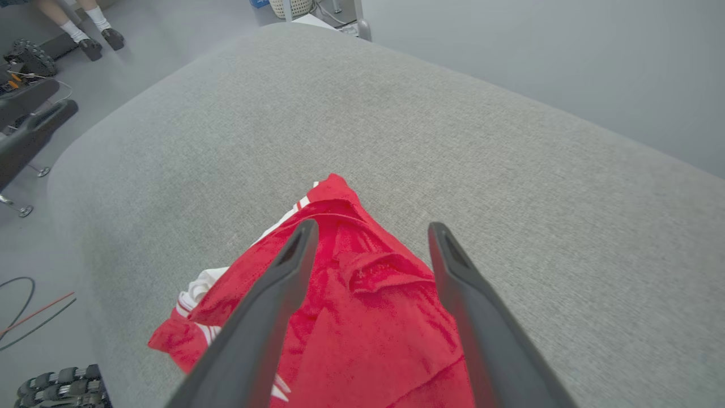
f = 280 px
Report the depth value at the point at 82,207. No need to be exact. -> It's roughly 13 inches from the lens.
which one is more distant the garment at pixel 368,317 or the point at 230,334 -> The garment at pixel 368,317 is the more distant one.
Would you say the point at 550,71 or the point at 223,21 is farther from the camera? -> The point at 223,21, by depth.
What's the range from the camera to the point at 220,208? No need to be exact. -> Depth: 11 inches.
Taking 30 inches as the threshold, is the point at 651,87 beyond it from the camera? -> No
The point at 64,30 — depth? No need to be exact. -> Maybe 64 inches.
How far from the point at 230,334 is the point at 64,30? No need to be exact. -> Approximately 104 inches.
